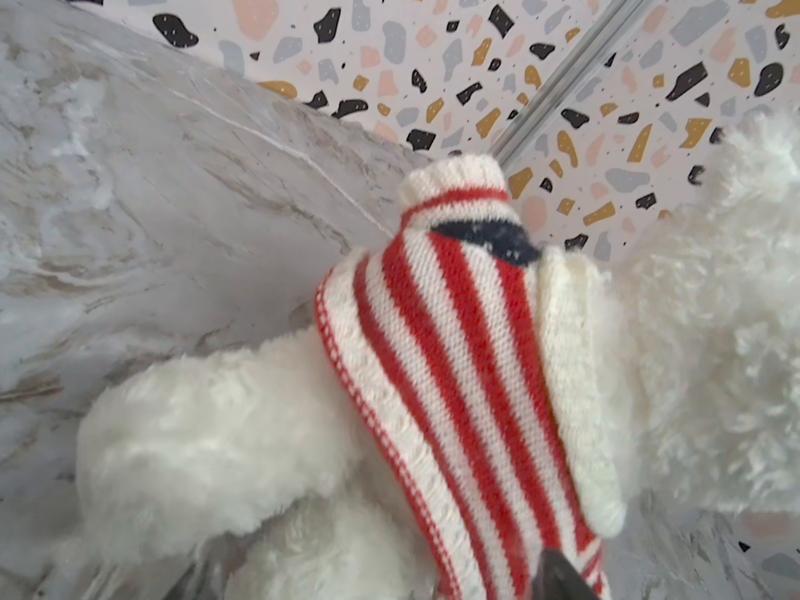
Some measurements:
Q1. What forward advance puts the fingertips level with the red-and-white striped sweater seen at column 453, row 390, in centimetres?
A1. Something like 7.7 centimetres.

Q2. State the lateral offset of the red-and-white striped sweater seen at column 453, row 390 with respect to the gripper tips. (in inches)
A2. About 1.1 inches to the right.

